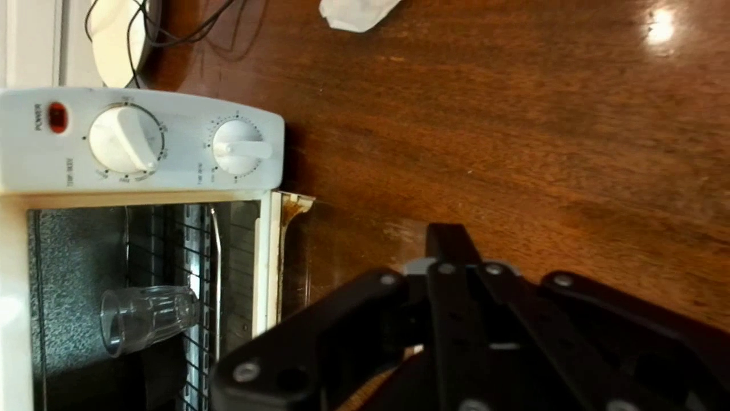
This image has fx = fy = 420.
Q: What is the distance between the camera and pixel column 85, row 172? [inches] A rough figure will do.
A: It's about 9 in away.
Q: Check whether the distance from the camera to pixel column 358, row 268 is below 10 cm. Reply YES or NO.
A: NO
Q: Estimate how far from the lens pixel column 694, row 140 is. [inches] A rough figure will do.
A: 7 in from the camera.
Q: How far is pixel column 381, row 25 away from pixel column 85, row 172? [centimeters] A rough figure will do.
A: They're about 21 cm apart.
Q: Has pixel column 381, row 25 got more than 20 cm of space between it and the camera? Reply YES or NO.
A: YES
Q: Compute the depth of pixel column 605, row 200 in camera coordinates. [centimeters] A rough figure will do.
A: I'd estimate 21 cm.
